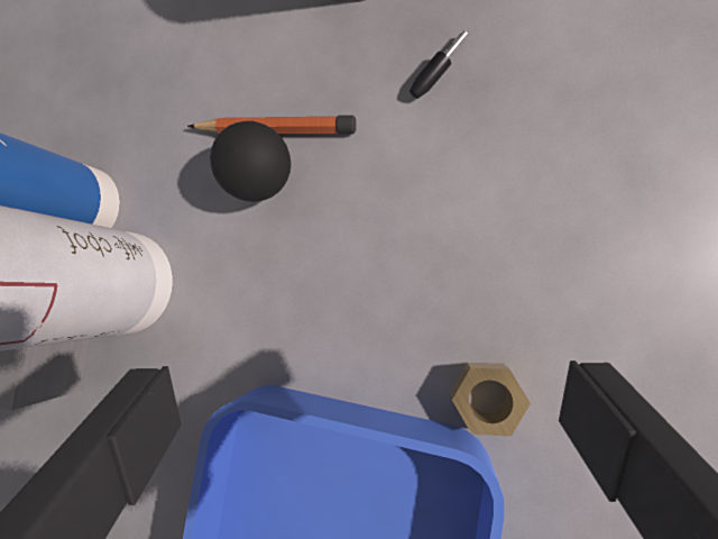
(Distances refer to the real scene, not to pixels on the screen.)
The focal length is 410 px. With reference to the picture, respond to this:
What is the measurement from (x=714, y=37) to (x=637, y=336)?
157 mm

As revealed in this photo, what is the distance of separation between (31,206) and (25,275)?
68 mm

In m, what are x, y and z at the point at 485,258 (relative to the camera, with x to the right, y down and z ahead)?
(0.068, -0.006, 0.220)

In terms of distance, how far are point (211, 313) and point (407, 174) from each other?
0.466 feet

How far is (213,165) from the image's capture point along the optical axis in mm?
210

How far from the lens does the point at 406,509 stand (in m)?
0.217

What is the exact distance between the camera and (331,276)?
234 mm

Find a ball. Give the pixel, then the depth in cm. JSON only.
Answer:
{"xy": [250, 161], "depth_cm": 20.3}

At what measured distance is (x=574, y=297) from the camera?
0.211m

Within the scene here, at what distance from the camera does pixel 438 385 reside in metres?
0.221

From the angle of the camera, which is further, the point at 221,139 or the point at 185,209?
the point at 185,209

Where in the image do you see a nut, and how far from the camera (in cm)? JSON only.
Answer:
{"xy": [496, 419], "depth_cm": 20.4}

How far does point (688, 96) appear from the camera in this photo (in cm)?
20.8

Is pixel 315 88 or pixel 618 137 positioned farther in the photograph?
pixel 315 88

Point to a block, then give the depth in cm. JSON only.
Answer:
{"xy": [42, 373], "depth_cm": 22.8}

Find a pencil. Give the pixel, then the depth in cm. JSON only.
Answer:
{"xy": [288, 124], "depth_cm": 23.4}

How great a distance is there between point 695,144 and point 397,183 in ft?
0.494

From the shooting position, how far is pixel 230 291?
0.801 feet

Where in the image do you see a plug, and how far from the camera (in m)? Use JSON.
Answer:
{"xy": [435, 69], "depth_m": 0.221}

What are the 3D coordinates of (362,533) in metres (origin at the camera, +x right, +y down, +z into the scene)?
(0.002, 0.143, 0.220)

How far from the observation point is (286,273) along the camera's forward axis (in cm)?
23.9

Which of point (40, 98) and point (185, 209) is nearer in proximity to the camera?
point (185, 209)
